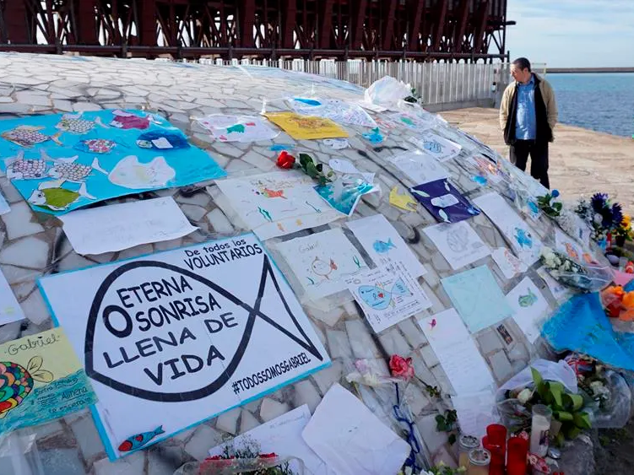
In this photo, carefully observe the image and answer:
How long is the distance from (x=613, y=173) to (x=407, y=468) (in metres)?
9.37

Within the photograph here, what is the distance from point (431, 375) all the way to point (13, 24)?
43.1 feet

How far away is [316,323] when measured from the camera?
2974 mm

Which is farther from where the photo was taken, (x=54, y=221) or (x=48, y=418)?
(x=54, y=221)

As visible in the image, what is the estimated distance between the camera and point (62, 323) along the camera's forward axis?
8.16ft

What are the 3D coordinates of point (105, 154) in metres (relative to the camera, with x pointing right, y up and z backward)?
(-1.16, 0.45, -3.34)

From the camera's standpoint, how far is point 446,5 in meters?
25.0

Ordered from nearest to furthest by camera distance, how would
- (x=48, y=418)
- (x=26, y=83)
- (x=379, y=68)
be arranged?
(x=48, y=418), (x=26, y=83), (x=379, y=68)

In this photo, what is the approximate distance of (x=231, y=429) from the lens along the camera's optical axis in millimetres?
2476

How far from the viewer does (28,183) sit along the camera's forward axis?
296 centimetres

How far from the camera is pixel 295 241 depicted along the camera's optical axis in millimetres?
3269

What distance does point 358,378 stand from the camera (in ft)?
9.22

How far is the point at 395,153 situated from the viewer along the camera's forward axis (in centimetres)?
446

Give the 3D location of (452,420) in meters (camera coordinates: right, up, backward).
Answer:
(0.68, -0.92, -2.93)

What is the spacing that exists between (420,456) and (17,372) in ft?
5.81

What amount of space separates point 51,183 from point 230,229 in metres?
0.89

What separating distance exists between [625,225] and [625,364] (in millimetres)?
2907

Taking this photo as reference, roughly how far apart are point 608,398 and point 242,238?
7.37 feet

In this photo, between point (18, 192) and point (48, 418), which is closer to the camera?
point (48, 418)

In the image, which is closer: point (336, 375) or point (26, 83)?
point (336, 375)

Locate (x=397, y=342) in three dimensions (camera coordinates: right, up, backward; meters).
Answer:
(0.42, -0.55, -3.11)

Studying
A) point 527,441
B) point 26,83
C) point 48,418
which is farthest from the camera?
point 26,83

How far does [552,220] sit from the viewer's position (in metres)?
4.94
